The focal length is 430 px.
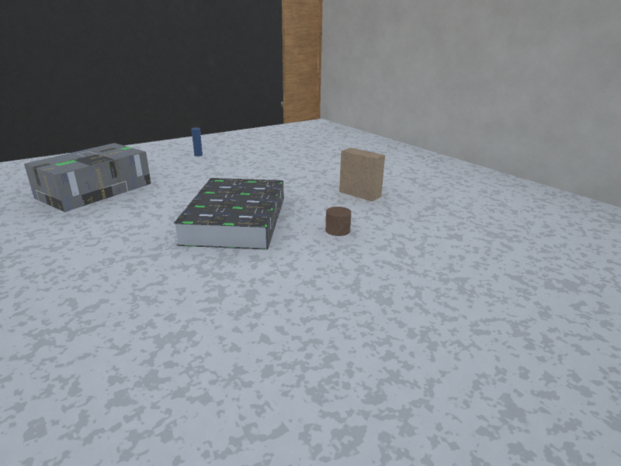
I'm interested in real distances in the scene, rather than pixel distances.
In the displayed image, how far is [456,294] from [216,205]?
1.085 ft

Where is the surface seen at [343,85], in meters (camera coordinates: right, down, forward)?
(0.089, -0.396, 1.159)

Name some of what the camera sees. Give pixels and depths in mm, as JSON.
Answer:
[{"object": "box", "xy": [88, 175], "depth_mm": 657}, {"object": "cylinder", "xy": [196, 142], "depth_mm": 895}]

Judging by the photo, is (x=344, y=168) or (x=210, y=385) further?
(x=344, y=168)

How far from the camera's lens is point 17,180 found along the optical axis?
76.2 centimetres

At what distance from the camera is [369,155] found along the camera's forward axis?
677 mm

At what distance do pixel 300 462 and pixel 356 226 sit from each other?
14.64 inches

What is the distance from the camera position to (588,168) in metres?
0.715

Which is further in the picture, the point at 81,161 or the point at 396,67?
the point at 396,67

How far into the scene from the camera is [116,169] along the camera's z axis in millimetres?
694

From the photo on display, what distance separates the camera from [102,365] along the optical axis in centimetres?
36.3

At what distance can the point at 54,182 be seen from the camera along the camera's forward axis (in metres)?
0.624

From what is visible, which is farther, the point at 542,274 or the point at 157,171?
the point at 157,171

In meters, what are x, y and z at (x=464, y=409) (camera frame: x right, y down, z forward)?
(0.117, 0.134, 0.326)

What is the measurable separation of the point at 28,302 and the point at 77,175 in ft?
0.865

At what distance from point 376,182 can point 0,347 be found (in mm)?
519

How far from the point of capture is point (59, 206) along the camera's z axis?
0.644 m

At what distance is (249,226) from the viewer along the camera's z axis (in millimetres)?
534
